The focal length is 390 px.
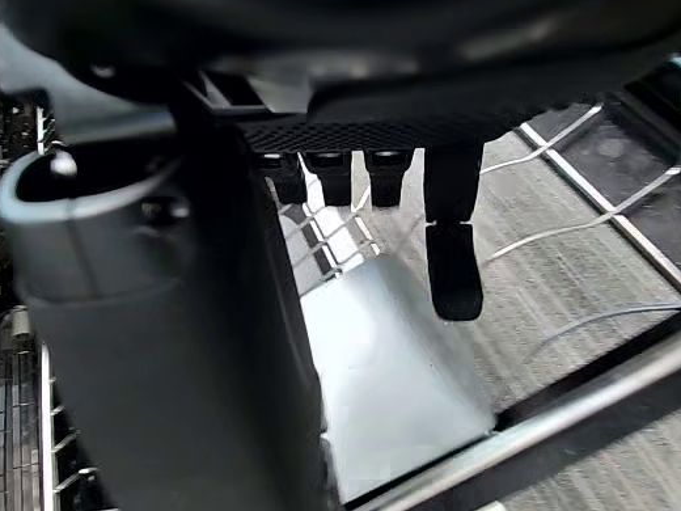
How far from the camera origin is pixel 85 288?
0.047 m

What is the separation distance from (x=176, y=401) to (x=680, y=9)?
7.9 cm

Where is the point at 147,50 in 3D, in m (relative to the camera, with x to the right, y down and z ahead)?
(-0.022, -0.023, 0.047)

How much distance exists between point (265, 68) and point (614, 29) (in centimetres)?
4.2

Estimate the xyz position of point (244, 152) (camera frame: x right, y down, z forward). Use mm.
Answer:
(-14, -15, 61)

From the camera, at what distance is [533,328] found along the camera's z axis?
60.4 cm

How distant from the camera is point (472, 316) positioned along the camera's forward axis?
0.133 metres

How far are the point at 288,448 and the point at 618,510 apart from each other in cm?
60.8

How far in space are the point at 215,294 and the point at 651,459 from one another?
2.066ft

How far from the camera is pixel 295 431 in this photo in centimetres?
6.5

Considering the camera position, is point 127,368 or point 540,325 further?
point 540,325

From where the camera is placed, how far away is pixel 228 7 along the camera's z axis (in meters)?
0.043

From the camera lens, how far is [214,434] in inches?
2.21

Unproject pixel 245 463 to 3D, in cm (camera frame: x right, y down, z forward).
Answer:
(-1.4, 3.1, 5.9)

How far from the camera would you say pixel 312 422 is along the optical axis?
0.072 metres

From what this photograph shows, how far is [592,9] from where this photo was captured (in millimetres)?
44

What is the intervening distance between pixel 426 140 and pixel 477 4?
0.144 ft

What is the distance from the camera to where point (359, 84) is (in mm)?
54

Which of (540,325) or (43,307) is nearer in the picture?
(43,307)

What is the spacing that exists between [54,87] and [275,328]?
41 millimetres
